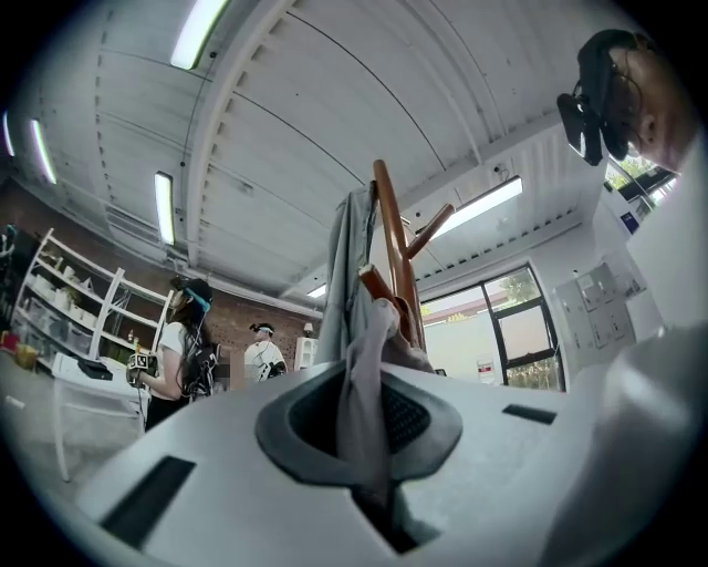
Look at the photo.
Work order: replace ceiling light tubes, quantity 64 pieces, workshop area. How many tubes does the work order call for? 64 pieces
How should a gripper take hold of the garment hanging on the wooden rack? Pinch a fold of the cloth gently and lift it clear of the peg before pulling it away.
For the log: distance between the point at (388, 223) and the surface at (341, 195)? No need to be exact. Roughly 1.7 m.
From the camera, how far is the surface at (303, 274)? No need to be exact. Roughly 3.0 m.
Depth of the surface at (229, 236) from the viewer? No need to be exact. Roughly 2.1 m.
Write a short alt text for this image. Fisheye view from a gripper holding cloth near a wooden coat rack, with people wearing headgear in a bright workshop.
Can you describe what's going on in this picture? A wide-angle camera looks up past a pale gripper housing at cloth on a wooden rack, while people wearing headgear stand around a room with shelves, a table and a large window.
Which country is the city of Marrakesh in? Morocco
